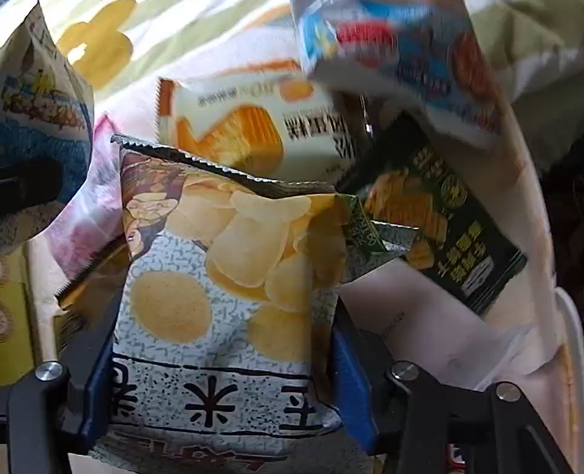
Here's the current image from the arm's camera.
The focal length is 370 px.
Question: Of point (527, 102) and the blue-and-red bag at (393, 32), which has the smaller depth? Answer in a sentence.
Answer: Of the blue-and-red bag at (393, 32) and point (527, 102), the one nearer the lens is the blue-and-red bag at (393, 32).

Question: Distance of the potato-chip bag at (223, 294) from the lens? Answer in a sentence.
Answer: From where the picture was taken, the potato-chip bag at (223, 294) is about 91 mm away.

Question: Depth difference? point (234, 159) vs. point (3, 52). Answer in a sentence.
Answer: In this image, point (234, 159) is behind point (3, 52) by roughly 72 mm.

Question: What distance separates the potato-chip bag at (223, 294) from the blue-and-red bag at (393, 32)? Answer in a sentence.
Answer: The segment joining the potato-chip bag at (223, 294) and the blue-and-red bag at (393, 32) has a length of 116 mm.

